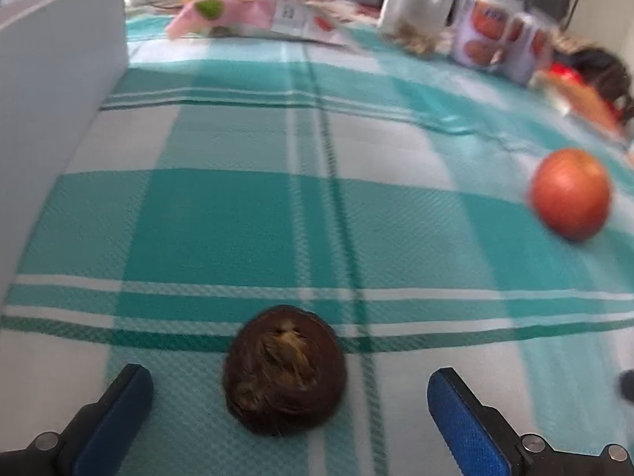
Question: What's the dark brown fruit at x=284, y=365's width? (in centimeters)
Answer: 3.8 centimeters.

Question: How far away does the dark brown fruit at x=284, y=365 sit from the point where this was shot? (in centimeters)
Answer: 10.0 centimeters.

